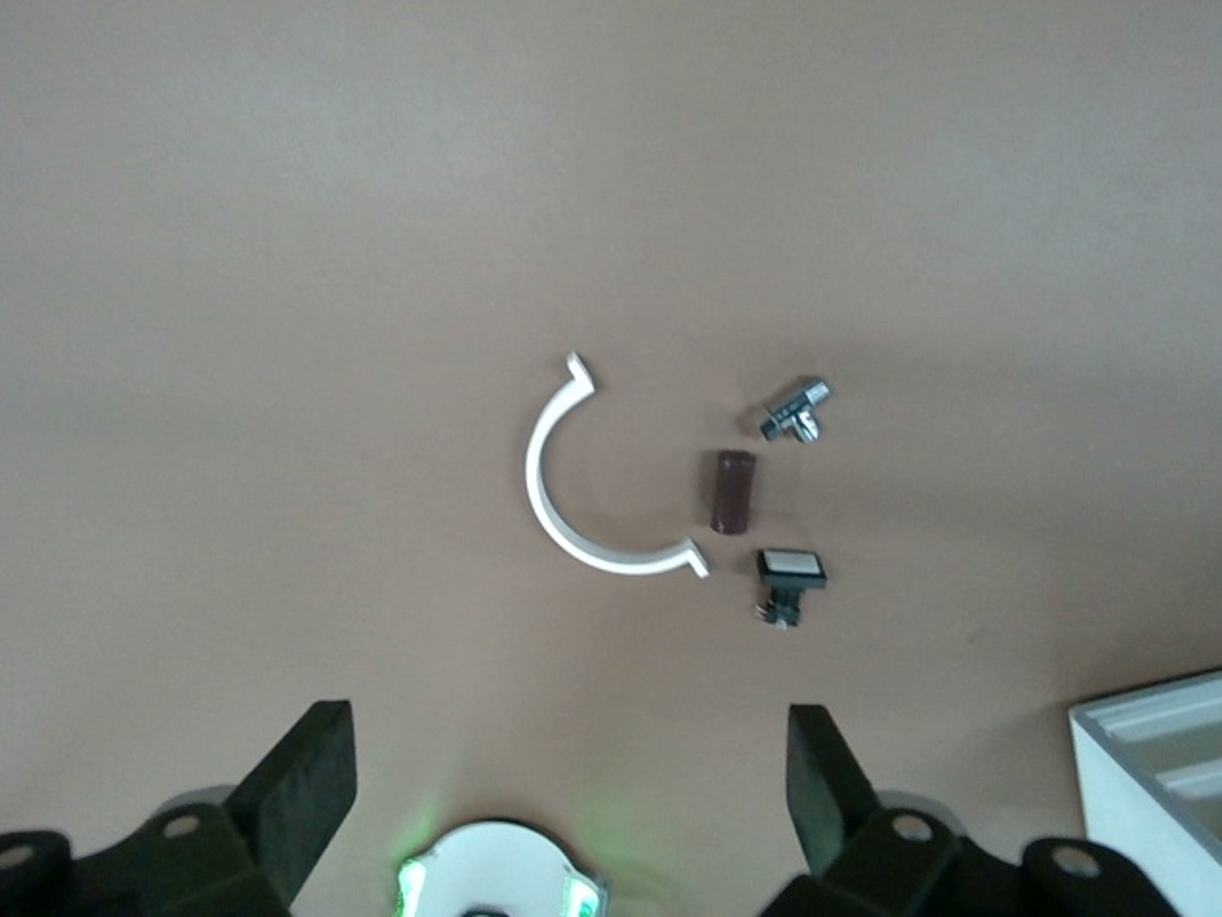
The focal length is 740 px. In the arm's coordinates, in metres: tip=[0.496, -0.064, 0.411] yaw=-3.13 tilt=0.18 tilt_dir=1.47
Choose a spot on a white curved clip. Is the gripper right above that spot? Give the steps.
White curved clip: pixel (684, 554)
Where the gripper would land: (614, 401)
Gap right in the picture ≈ 0.054 m
Gap up in the picture ≈ -0.121 m
Picture right, in the arm's axes = (cos(yaw), sin(yaw)) = (cos(-3.13), sin(-3.13)) = (-1.000, -0.012)
Picture up, in the arm's axes = (-sin(yaw), cos(yaw)) = (0.012, -1.000)
Move = gap right × picture right + gap up × picture up = 0.054 × (-1.000, -0.012) + (-0.121) × (0.012, -1.000) = (-0.055, 0.120) m
Goal = tip + move = (0.496, -0.064) + (-0.055, 0.120) = (0.441, 0.056) m
Distance to move = √((-0.055)² + 0.120²) = 0.132 m
Lined up (within 0.02 m)? 0.132 ≥ 0.02, so no
